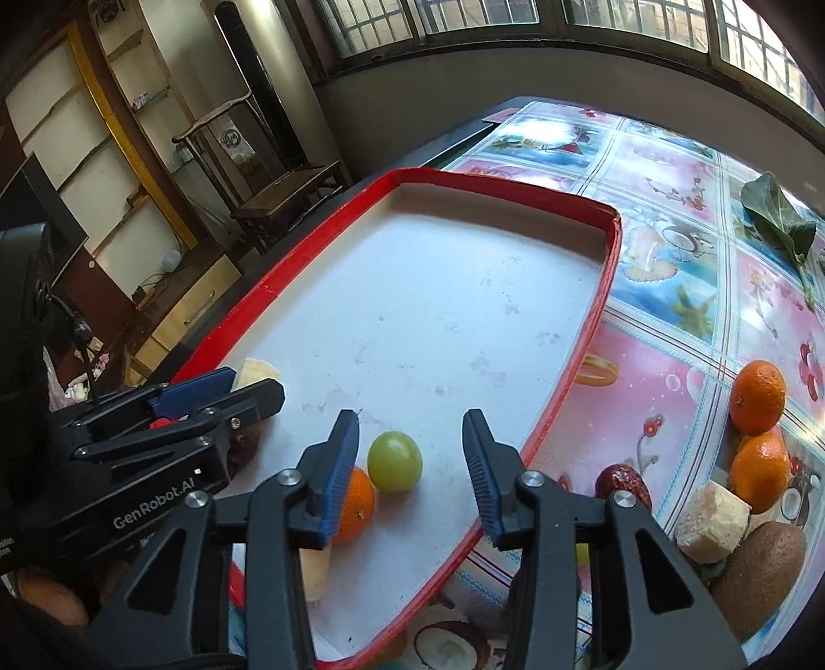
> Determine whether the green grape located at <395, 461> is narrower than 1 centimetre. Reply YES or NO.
NO
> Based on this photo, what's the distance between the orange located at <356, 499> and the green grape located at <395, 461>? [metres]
Roughly 0.022 metres.
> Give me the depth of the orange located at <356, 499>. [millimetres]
That's 104 millimetres.
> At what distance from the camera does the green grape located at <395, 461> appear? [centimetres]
Roughly 11.7 centimetres.
